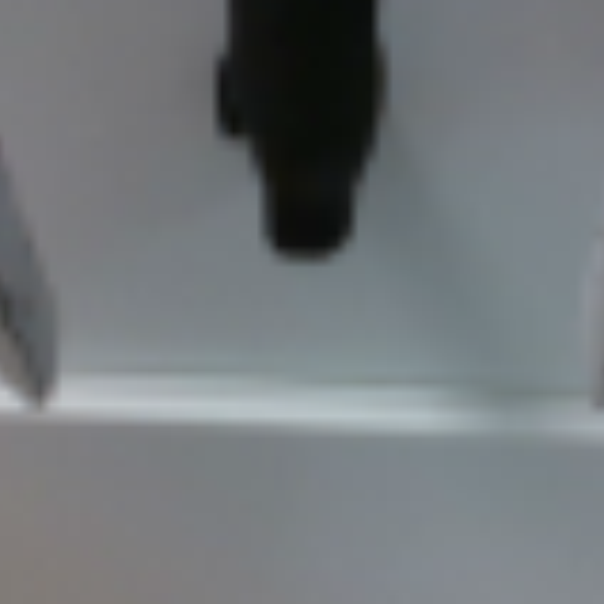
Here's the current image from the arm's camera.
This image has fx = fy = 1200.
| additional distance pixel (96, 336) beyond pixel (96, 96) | 2.1 inches. |
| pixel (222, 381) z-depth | 15.7 inches. |
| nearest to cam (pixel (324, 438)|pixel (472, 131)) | Pixel (472, 131). |
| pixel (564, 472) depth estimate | 15.4 inches. |
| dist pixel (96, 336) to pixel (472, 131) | 5.6 inches. |
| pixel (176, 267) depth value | 14.9 inches. |
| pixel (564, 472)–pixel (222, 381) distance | 4.6 inches. |
